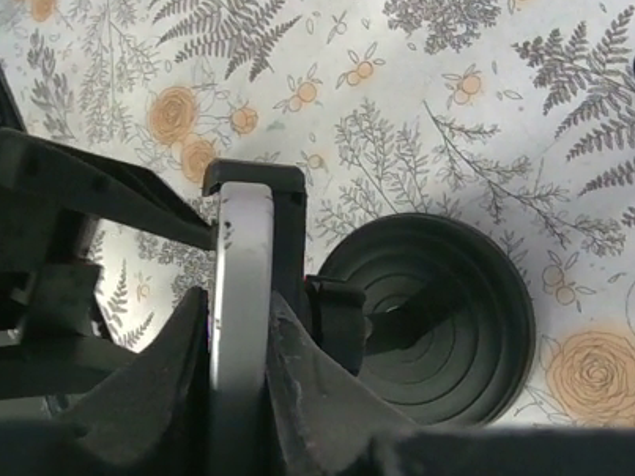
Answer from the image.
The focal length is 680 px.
Query: Is it pixel column 43, row 336 or pixel column 13, row 218 that's farther from the camera?
Result: Pixel column 43, row 336.
Query: Is it pixel column 35, row 379 or pixel column 144, row 374 that's farther from the camera?
Result: Pixel column 35, row 379.
Query: Is it pixel column 226, row 270 or pixel column 437, row 205 that's farther from the camera?
Result: Pixel column 437, row 205.
